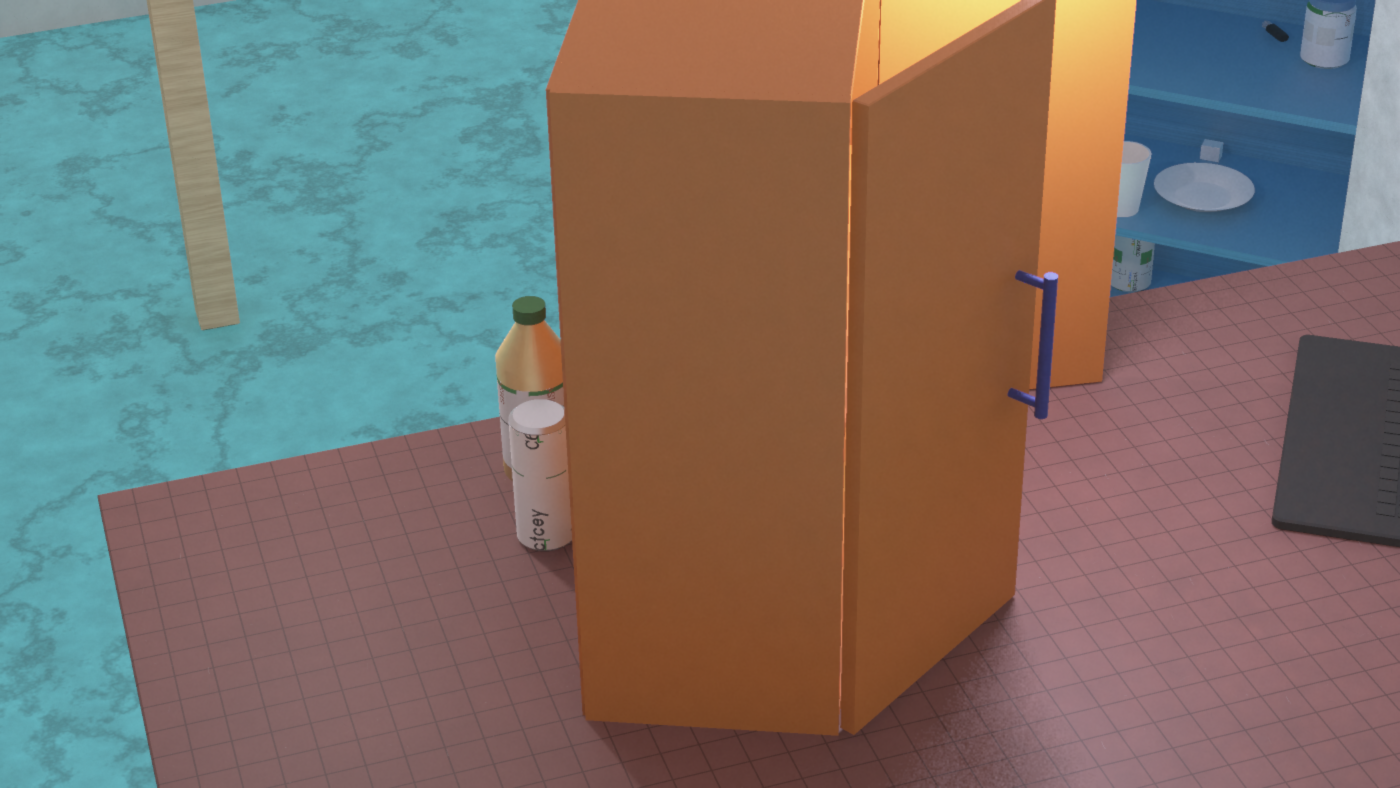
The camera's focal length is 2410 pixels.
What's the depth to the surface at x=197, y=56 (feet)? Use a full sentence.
Looking through the camera, the surface at x=197, y=56 is about 12.1 ft away.
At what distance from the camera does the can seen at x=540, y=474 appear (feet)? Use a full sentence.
The depth of the can seen at x=540, y=474 is 6.9 ft.
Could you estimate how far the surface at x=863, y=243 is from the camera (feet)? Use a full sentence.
From the lens, the surface at x=863, y=243 is about 5.6 ft away.
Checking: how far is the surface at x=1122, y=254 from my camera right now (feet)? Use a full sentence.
From where the picture was taken, the surface at x=1122, y=254 is about 12.9 ft away.
